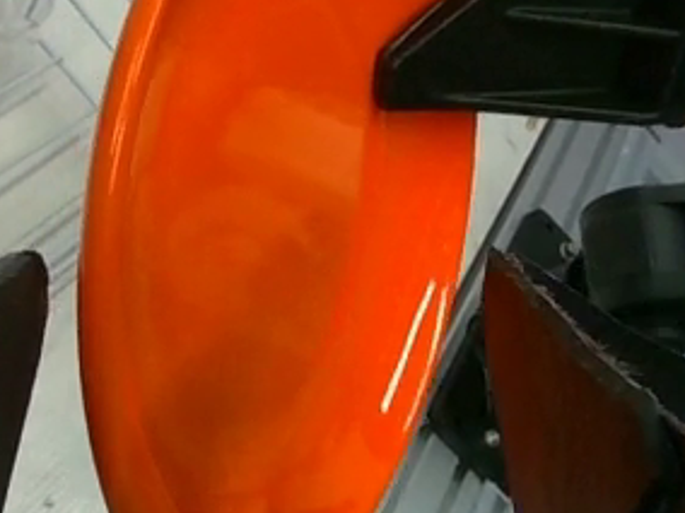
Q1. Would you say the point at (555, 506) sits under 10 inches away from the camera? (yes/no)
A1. yes

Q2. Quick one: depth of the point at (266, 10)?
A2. about 6.8 inches

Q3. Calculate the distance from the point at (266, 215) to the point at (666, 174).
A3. about 27.1 inches

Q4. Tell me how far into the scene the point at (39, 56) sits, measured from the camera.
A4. about 18.3 inches

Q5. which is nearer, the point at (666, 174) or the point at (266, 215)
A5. the point at (266, 215)

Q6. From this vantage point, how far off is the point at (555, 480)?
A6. about 4.7 inches

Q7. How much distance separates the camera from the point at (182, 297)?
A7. about 6.4 inches

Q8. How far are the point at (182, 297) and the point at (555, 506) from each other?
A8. about 2.8 inches

